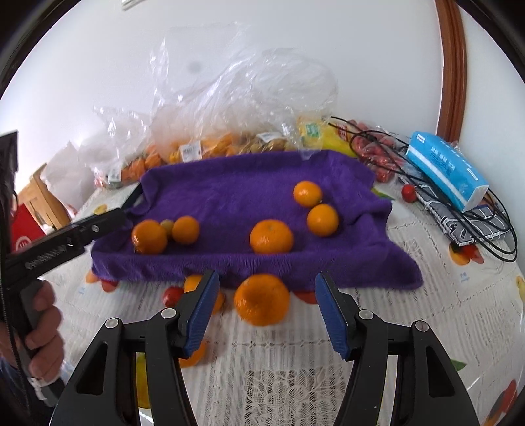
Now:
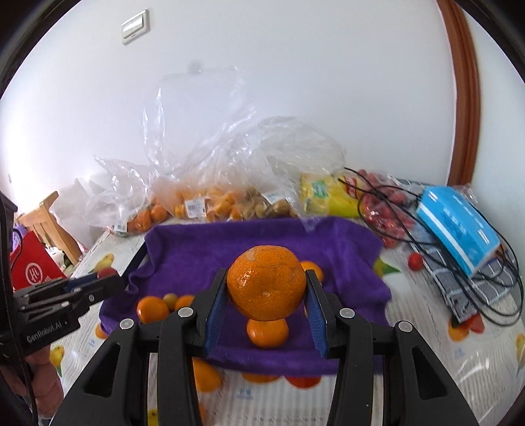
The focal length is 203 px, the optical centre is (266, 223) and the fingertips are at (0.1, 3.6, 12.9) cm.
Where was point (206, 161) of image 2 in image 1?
[205, 100]
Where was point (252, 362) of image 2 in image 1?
[257, 269]
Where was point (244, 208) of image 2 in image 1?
[240, 148]
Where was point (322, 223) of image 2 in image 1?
[317, 155]
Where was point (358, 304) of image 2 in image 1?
[361, 213]
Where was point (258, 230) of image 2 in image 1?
[255, 163]
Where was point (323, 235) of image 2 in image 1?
[318, 167]
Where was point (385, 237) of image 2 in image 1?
[377, 169]
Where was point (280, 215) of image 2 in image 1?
[275, 150]
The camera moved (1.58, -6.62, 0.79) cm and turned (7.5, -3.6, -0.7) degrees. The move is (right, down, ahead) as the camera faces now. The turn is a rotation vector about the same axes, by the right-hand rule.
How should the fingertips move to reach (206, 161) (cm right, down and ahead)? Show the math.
In image 1: (205, 100)
Lens distortion: too large to triangulate
Estimated depth ≈ 30.1 cm
Right of the camera ≈ -9.5 cm
Down from the camera ≈ -9.8 cm
Offset = (right, down, depth) − fingertips = (-9.5, -9.8, 30.1) − (0.1, 3.6, 12.9) = (-9.6, -13.4, 17.2) cm
If I closed now, would that point be between the fingertips? no
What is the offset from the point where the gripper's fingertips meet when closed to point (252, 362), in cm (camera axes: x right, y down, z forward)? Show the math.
In image 1: (257, 269)
Lens distortion: too large to triangulate
Estimated depth ≈ 15.0 cm
Right of the camera ≈ -1.2 cm
Down from the camera ≈ 12.5 cm
Offset = (right, down, depth) − fingertips = (-1.2, 12.5, 15.0) − (0.1, 3.6, 12.9) = (-1.3, 8.9, 2.1) cm
If I closed now, would that point be between the fingertips? no
